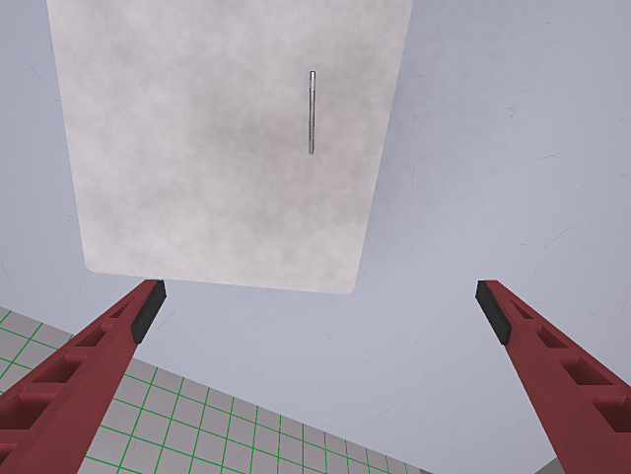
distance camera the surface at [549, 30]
About 36 cm
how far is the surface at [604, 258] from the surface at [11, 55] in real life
About 58 cm
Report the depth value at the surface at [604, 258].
About 47 cm
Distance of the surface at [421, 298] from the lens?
About 49 cm
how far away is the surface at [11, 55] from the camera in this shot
About 36 cm
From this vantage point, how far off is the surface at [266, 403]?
About 57 cm
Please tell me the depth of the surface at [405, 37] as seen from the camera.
About 36 cm
